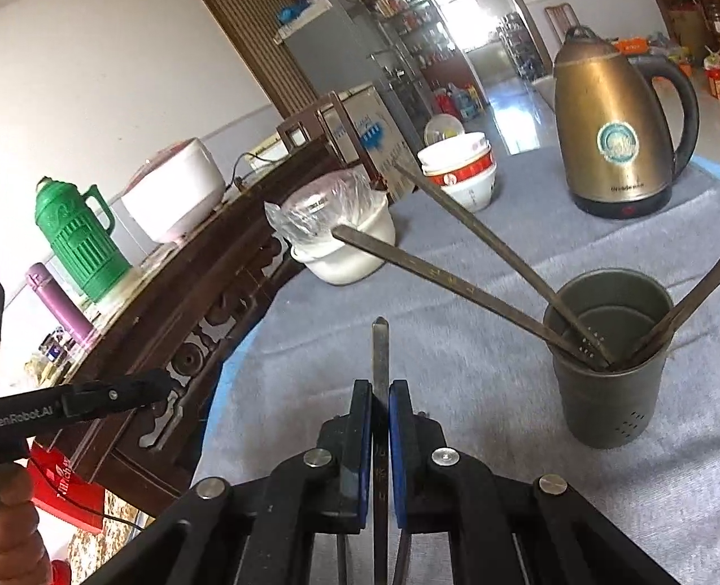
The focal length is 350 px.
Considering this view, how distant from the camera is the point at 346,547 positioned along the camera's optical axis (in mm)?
222

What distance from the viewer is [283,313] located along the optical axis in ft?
1.99

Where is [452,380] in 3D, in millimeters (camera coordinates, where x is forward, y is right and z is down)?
(311, 86, 83)

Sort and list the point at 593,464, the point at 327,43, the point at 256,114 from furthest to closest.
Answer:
the point at 327,43, the point at 256,114, the point at 593,464

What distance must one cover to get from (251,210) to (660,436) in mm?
746

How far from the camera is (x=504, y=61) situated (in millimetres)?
3538

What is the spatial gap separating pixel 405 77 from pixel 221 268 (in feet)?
10.41

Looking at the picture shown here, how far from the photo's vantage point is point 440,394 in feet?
1.00

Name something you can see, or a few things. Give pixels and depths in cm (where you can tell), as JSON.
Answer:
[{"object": "chopstick", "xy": [380, 352]}, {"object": "green flask", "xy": [77, 233]}, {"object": "dark grey utensil cup", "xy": [611, 397], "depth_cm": 14.1}]

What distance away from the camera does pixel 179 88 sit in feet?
5.33

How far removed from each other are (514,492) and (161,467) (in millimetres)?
577

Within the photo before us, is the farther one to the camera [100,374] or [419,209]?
[419,209]

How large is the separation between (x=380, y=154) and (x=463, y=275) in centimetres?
191.9

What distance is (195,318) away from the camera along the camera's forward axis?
55.9 centimetres

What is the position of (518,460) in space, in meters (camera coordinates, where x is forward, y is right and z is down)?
(0.215, 0.116, 0.124)

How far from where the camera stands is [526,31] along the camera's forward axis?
10.097 ft

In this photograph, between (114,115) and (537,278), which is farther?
(114,115)

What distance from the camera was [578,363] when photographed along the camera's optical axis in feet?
0.52
